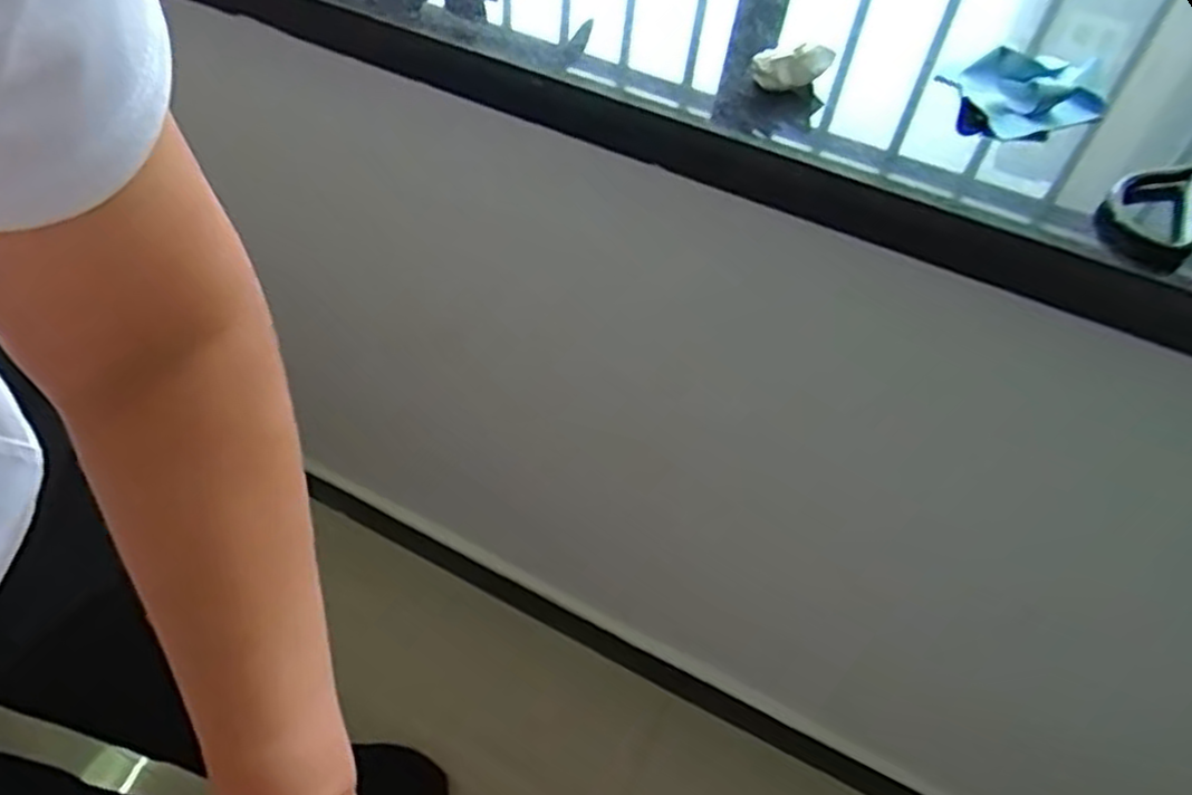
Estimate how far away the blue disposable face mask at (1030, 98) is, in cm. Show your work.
Endpoints: (934, 78), (1085, 78)
Physical size ≈ 10.0 cm
Size in pixels = 1085 - 934 = 151 px
Focal length ≈ 820 px
Distance from the camera = focal length · physical size / size in pixels = 820 · 10.0 / 151 = 54.3 cm
